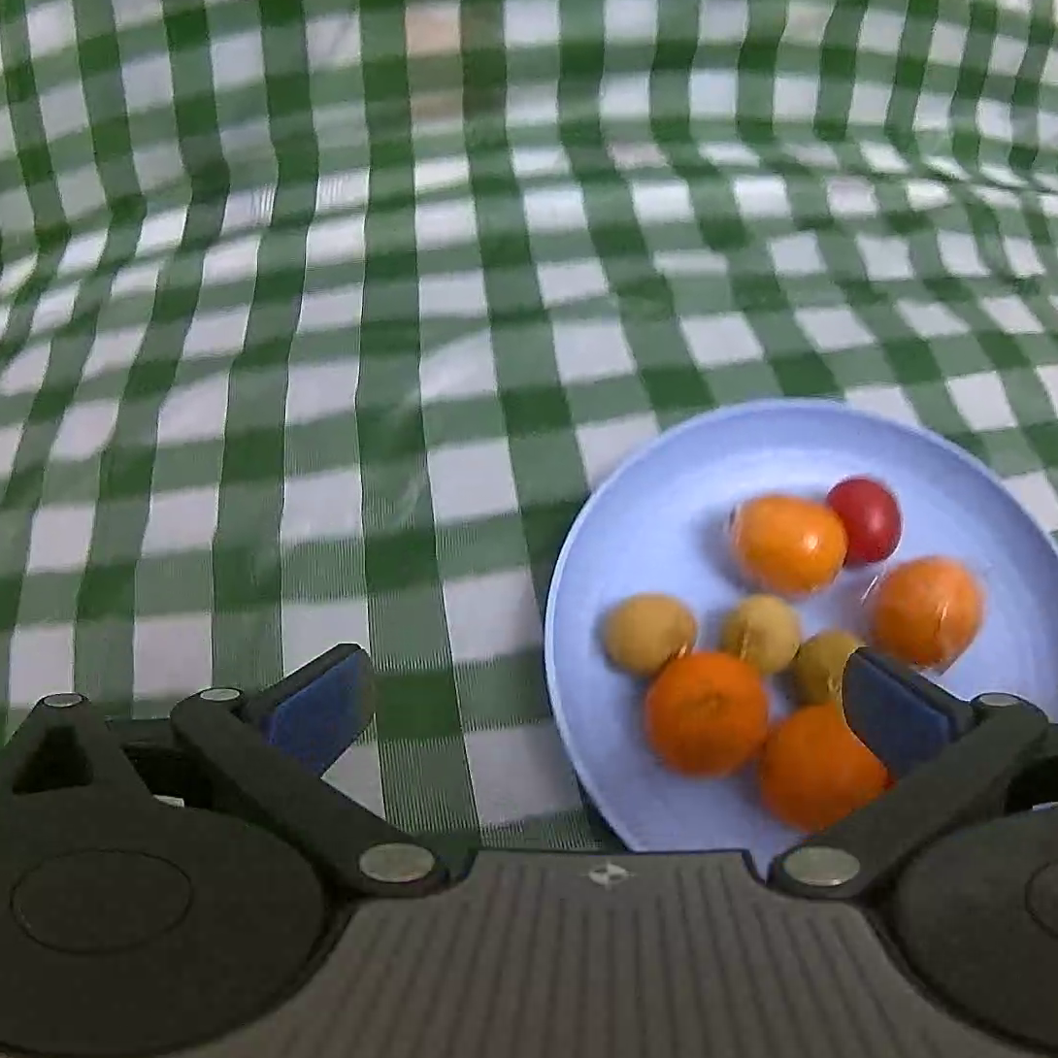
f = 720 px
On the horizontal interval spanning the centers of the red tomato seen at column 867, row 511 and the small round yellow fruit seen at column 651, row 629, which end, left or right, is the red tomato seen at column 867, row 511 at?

right

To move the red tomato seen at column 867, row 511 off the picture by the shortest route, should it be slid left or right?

right

